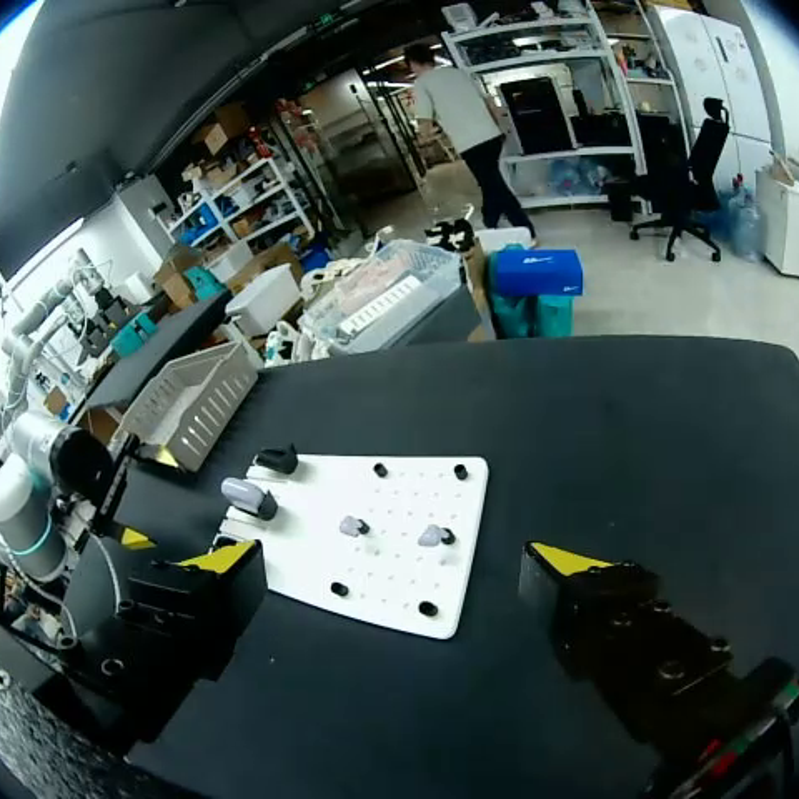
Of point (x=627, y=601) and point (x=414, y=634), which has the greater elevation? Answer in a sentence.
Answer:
Point (x=627, y=601) is higher.
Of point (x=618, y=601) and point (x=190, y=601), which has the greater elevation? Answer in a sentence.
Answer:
It's point (x=190, y=601).
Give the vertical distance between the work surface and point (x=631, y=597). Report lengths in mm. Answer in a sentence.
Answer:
It's 183 mm up.
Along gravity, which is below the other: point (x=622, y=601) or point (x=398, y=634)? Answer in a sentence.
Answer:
It's point (x=398, y=634).
